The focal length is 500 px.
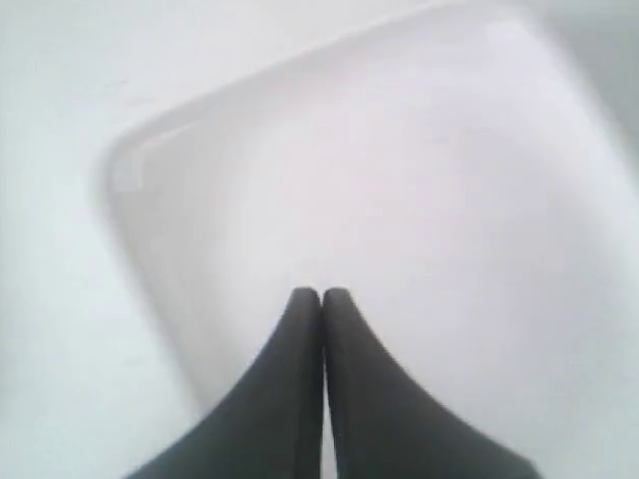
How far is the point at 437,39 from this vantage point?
9.98 inches

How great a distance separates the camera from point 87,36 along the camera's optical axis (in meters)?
0.262

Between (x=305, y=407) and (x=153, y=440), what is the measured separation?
19.7cm

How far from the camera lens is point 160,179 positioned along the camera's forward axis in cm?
25.5

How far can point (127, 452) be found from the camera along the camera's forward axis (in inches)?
9.99

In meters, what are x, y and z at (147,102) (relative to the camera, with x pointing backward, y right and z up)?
(-0.259, -0.089, 0.071)

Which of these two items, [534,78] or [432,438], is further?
[534,78]

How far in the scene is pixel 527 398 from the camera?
0.246 metres

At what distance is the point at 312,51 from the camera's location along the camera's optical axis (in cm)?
25.5

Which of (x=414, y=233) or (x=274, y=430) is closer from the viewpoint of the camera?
(x=274, y=430)

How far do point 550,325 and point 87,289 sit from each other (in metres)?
0.229

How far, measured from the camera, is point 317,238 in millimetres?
255

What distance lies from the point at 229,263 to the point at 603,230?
7.20 inches

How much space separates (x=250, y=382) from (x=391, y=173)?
18.4cm

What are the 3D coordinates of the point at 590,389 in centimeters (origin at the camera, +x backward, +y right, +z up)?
(-24.4, 12.8, -7.1)

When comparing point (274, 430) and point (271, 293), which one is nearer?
point (274, 430)

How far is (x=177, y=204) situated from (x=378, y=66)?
124mm

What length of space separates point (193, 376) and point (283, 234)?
8.3 cm

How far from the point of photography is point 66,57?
0.860ft

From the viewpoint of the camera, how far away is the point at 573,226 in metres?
0.248

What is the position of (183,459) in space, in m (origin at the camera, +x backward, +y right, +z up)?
(-0.065, -0.017, -0.028)
